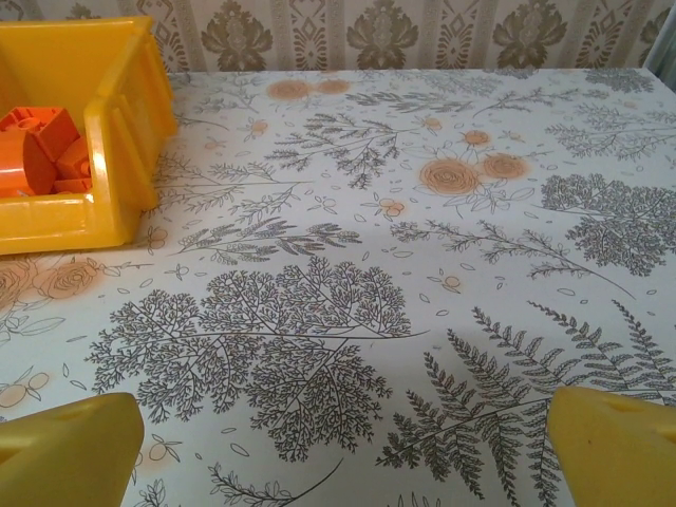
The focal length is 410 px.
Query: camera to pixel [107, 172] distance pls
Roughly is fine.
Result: 8in
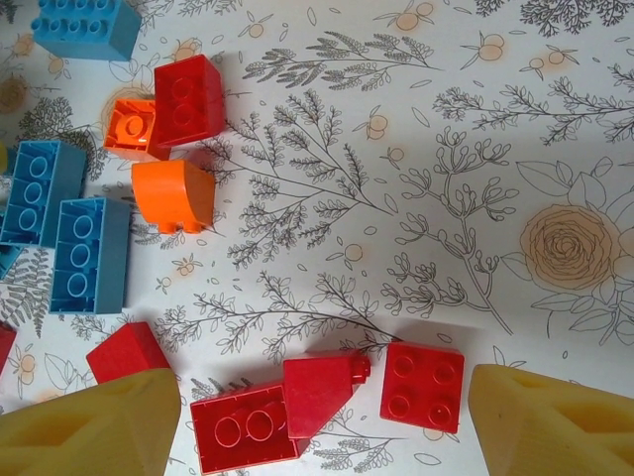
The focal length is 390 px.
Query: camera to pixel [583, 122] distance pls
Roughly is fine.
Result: 7in
